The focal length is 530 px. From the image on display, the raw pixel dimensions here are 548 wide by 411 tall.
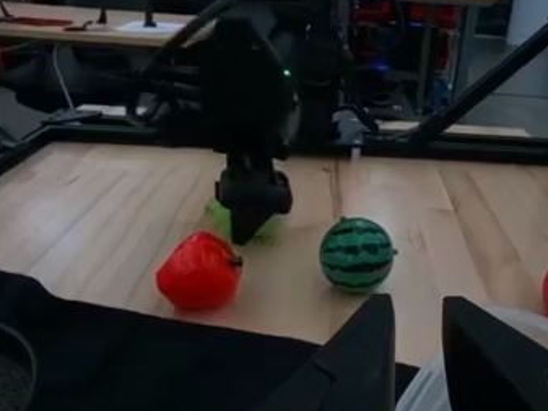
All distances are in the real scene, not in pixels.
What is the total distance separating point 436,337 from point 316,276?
125mm

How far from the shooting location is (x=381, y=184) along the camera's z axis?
0.669 m

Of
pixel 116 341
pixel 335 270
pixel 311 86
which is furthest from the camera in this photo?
pixel 311 86

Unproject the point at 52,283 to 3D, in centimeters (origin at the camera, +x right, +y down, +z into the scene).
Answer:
(-17.7, 6.5, 46.8)

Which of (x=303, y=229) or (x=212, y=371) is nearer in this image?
(x=212, y=371)

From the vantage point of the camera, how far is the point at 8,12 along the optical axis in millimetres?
2690

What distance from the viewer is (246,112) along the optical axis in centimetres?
37.5

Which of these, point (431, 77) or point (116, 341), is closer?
point (116, 341)

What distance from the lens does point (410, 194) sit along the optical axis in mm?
642

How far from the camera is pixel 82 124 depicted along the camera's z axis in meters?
0.817

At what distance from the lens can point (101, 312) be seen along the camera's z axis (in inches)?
16.12

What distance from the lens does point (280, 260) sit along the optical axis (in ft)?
1.630

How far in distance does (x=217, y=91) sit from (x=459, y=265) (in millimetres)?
276

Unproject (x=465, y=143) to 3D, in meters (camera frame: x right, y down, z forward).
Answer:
(0.296, -0.097, 0.783)

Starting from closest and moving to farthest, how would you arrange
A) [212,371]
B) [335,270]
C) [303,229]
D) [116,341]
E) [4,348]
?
[4,348] < [212,371] < [116,341] < [335,270] < [303,229]

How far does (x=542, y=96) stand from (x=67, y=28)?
3053mm

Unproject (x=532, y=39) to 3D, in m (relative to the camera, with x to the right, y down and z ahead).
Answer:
(0.368, -0.239, 0.710)

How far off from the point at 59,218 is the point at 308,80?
338 mm

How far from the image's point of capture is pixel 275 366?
0.356 meters

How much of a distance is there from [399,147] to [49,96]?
2499 millimetres

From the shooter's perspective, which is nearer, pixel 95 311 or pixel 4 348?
pixel 4 348

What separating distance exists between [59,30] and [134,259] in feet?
6.947

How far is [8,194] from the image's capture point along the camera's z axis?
63.3 cm
